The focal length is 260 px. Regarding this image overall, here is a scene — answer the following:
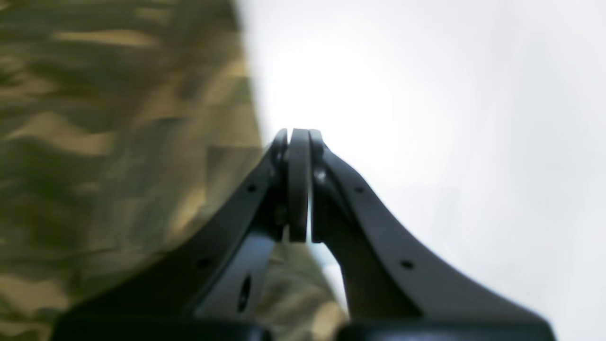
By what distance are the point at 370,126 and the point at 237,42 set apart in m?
0.098

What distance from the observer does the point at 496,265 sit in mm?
199

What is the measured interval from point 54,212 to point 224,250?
0.159 m

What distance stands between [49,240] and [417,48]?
25.6 centimetres

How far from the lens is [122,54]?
15.0cm

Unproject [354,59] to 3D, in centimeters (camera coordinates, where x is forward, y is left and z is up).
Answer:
(16.3, -3.2, 7.0)

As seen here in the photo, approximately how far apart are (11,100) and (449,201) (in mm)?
281

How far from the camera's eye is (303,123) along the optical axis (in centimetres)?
16.5

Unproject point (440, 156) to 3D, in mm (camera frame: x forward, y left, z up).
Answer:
(180, -94, 10)

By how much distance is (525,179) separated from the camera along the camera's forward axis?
191 millimetres

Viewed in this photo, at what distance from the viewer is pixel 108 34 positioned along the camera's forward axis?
0.148 m

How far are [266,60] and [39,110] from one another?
134mm

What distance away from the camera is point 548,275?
0.680 ft

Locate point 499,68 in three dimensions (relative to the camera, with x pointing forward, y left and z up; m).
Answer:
(0.175, -0.134, 0.070)

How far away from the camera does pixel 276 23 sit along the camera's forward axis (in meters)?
0.155

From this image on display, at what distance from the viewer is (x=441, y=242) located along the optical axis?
0.190 metres

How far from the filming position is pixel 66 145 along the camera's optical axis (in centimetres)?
15.0

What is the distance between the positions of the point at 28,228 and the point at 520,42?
0.334 m
